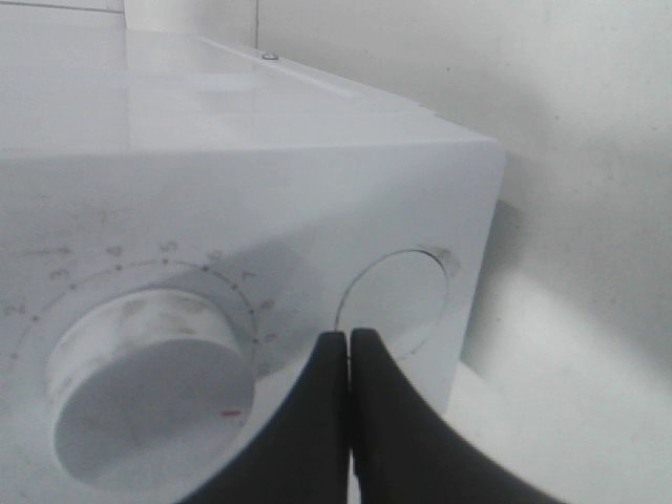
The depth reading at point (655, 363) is 4.8 inches.
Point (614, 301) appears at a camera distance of 5.2 inches.
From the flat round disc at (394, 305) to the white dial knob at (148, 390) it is 2.6 inches.
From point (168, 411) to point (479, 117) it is 4.9 inches.
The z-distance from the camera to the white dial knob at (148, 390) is 3.7 inches.
